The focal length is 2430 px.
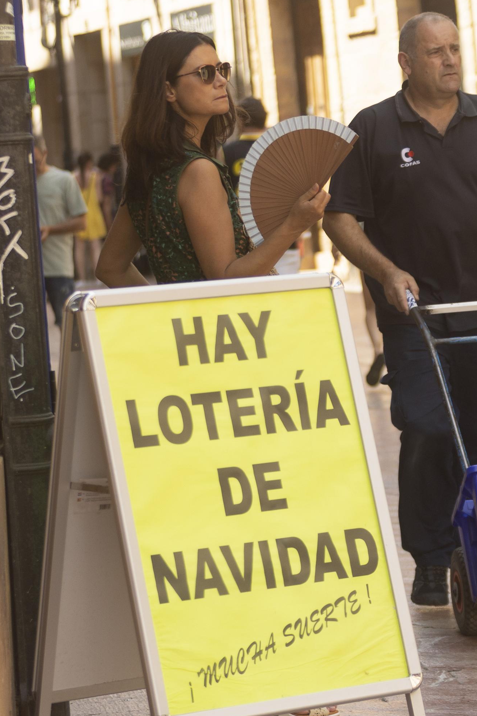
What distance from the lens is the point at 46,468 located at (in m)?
6.75

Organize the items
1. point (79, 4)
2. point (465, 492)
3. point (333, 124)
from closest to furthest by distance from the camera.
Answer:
point (333, 124)
point (465, 492)
point (79, 4)

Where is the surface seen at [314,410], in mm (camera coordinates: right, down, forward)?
(181, 125, 5781)

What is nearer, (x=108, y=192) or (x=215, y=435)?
(x=215, y=435)

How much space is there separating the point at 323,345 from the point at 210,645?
86 cm

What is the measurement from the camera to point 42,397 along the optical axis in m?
6.72

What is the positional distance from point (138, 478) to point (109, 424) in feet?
0.45

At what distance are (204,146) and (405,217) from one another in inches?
87.9

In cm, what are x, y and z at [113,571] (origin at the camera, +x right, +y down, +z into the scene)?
(-33, 56, 633)

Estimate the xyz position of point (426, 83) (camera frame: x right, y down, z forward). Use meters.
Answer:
(0.70, -1.02, 9.04)

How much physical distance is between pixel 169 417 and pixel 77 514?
2.20 feet

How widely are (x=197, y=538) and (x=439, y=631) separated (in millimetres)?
3162

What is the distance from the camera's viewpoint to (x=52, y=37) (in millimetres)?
64309

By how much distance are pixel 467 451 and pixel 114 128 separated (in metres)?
2.64

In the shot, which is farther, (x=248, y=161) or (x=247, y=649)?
(x=248, y=161)

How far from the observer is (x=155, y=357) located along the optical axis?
5.58 meters

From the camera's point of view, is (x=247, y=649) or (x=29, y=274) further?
(x=29, y=274)

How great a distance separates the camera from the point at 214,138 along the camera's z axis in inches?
278

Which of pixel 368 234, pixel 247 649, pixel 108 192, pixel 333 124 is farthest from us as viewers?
pixel 108 192

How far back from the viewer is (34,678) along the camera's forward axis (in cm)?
641

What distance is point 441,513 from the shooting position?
9211 millimetres

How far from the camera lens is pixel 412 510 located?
9180mm

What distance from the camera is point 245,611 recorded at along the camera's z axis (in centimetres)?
547
